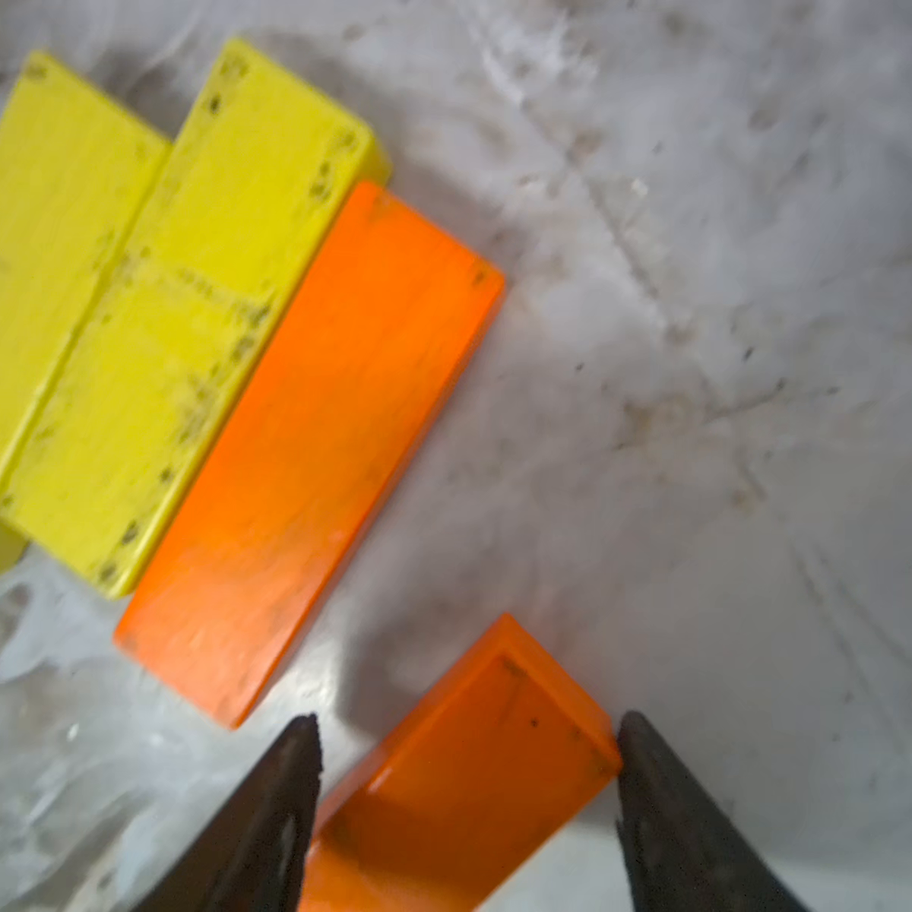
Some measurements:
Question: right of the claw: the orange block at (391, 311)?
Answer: no

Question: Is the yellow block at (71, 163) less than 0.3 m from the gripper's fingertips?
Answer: yes

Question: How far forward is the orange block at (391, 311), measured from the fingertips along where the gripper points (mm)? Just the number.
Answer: 22

